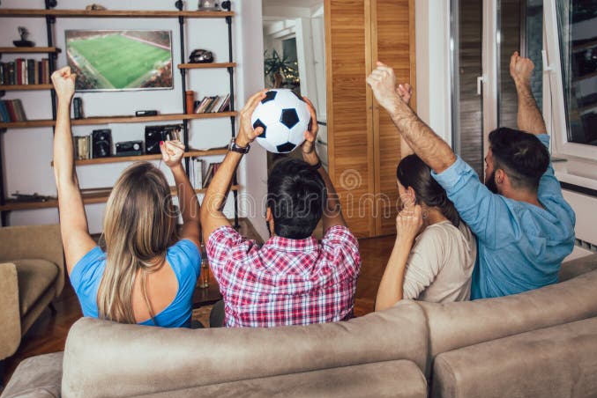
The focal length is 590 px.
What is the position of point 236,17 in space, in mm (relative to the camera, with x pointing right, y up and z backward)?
(-594, 1753, -5678)

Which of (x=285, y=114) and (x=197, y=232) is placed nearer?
(x=197, y=232)

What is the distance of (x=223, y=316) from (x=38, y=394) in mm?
891

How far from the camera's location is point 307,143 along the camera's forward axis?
215 centimetres

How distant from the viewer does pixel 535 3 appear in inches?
148

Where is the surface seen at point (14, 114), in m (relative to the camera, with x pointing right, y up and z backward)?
(-2.43, 0.72, -5.04)

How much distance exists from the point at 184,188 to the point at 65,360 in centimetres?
83

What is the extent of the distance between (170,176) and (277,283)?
448 centimetres

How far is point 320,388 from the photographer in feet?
4.20

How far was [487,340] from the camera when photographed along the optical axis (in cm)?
147

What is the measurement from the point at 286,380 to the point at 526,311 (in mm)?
665

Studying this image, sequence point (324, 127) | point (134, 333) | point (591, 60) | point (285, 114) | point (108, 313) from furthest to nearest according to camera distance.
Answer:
point (324, 127), point (591, 60), point (285, 114), point (108, 313), point (134, 333)

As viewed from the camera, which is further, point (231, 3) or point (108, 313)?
point (231, 3)

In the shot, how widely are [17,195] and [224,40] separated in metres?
2.36

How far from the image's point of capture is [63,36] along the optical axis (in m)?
5.20

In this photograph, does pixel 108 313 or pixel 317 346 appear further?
pixel 108 313

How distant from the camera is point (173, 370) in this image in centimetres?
130

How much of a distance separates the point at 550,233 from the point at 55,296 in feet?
9.02

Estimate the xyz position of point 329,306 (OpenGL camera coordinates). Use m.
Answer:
(0.08, -0.30, -1.63)

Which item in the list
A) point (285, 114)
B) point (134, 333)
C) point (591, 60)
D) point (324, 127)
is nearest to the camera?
point (134, 333)

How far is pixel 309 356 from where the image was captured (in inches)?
53.1

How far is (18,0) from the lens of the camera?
5025 millimetres

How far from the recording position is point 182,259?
171cm
